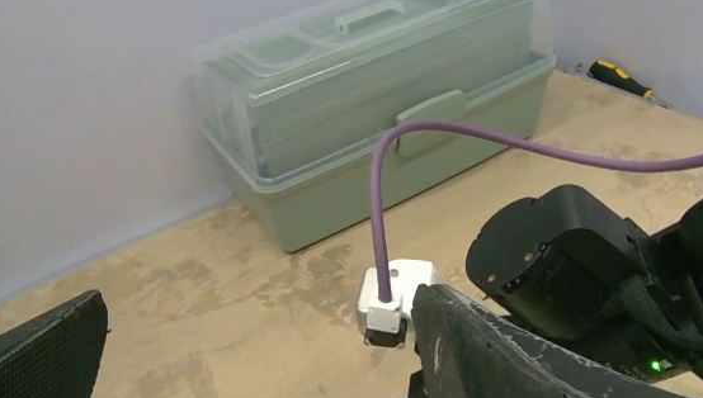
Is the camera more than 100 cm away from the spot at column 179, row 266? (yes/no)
no

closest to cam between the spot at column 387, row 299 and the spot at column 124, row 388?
the spot at column 387, row 299

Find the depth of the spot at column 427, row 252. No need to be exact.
63 cm

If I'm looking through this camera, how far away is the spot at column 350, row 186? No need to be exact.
63 cm

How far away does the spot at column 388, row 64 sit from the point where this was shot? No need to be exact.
59 cm

